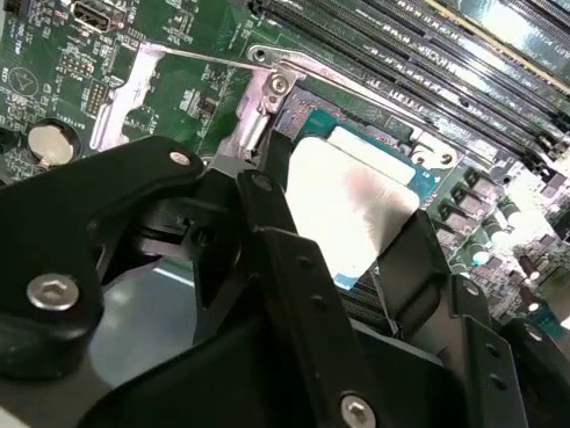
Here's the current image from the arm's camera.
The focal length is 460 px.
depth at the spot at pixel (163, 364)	0.066 m
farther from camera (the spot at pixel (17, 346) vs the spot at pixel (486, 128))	the spot at pixel (486, 128)
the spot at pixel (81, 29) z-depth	0.190 m
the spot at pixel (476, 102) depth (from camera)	0.190 m
